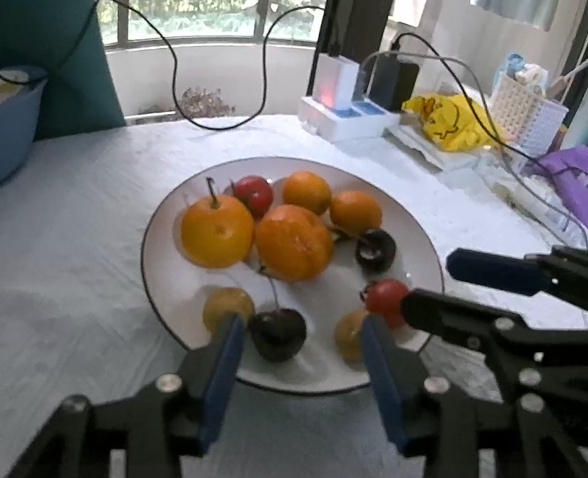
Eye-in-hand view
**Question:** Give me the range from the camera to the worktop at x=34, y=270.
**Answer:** 0.163 meters

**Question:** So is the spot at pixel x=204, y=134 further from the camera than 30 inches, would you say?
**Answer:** no

